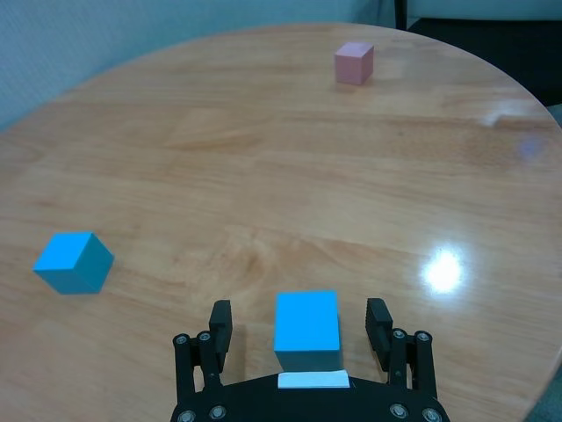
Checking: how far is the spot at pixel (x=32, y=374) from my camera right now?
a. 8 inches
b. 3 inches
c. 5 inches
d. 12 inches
a
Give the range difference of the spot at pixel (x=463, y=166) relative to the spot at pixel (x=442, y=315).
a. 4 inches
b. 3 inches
b
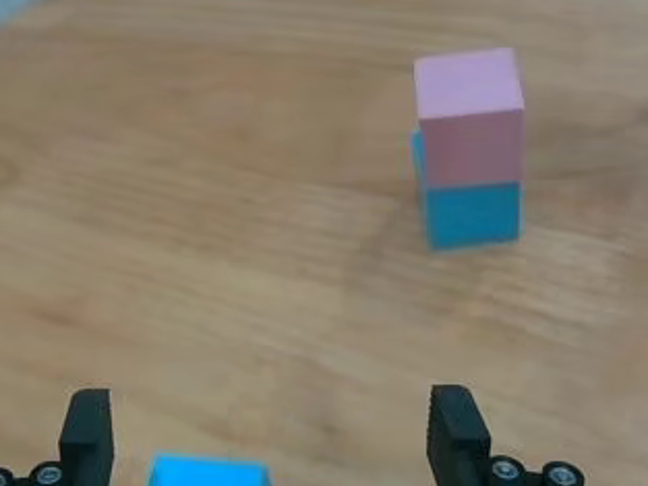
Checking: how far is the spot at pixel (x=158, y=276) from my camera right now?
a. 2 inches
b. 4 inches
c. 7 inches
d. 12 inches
d
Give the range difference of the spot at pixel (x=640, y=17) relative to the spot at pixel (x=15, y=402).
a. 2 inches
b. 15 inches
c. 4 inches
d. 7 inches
c
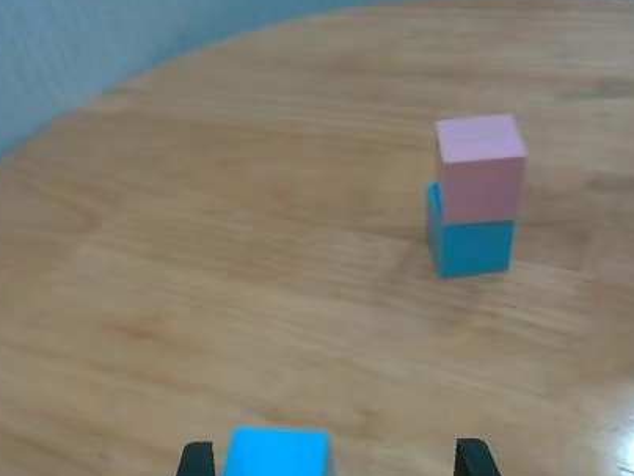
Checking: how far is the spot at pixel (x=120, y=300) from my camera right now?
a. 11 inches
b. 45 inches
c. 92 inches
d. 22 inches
a
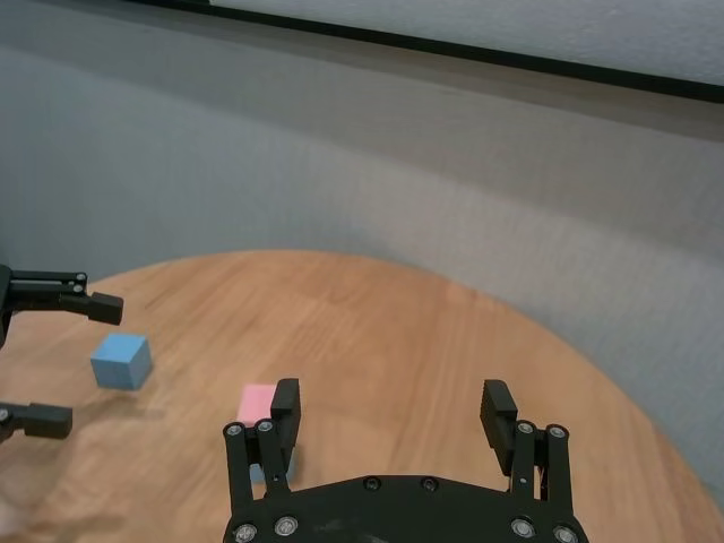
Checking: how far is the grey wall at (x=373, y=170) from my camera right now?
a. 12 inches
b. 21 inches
b
